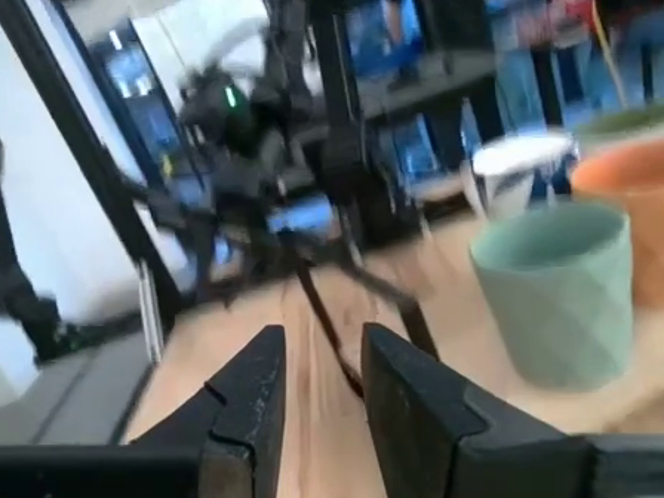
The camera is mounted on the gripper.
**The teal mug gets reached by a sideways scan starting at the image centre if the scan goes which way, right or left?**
right

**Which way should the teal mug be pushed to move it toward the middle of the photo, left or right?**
left

